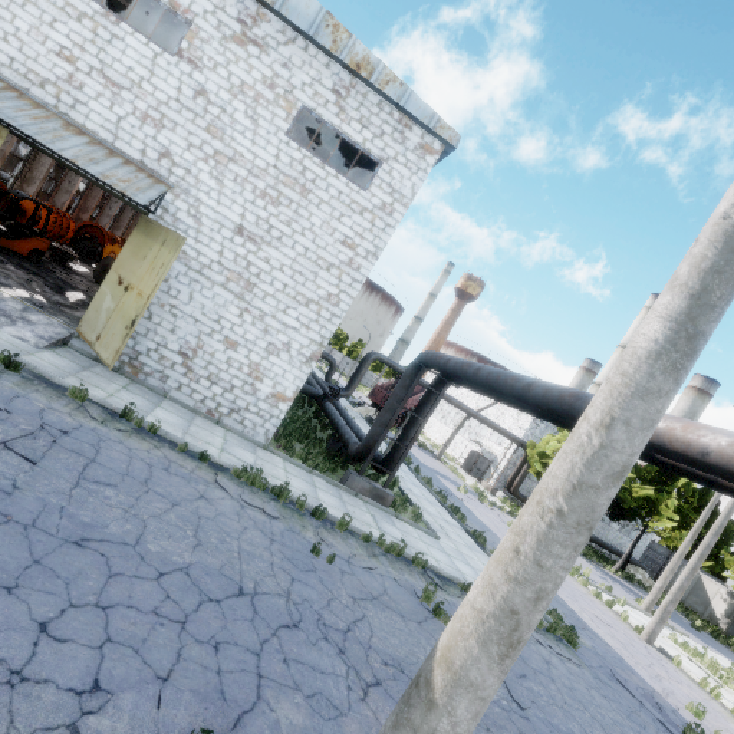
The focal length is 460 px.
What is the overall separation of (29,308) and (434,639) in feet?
43.4

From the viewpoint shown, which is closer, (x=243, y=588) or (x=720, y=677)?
(x=243, y=588)

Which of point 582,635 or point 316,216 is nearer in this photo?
point 316,216

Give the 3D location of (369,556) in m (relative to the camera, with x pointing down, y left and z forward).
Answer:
(4.48, -0.03, 10.86)

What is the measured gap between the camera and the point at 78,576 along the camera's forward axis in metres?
5.12

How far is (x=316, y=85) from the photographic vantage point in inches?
530

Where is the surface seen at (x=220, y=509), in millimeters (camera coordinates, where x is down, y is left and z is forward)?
(2743, 2852, 8704)

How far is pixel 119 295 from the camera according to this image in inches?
475

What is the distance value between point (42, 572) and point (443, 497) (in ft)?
65.2

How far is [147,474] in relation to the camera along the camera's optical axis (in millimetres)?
8286

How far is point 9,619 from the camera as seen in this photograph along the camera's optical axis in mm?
4148

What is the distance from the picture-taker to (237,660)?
539 cm

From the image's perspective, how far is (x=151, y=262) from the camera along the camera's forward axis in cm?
1175

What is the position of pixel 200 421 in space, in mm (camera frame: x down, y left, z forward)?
(1570, 4840, 12988)

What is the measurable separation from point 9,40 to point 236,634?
15.3 metres

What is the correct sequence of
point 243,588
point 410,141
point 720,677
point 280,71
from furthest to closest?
point 720,677, point 410,141, point 280,71, point 243,588

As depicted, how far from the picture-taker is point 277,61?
43.1 feet

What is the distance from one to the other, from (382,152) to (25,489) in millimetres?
12679

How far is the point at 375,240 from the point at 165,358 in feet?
24.2

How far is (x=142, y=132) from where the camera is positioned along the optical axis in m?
12.6

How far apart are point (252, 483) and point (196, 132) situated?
32.5ft

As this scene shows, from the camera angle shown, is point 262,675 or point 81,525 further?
point 81,525

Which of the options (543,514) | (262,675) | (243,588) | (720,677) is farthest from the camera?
(720,677)
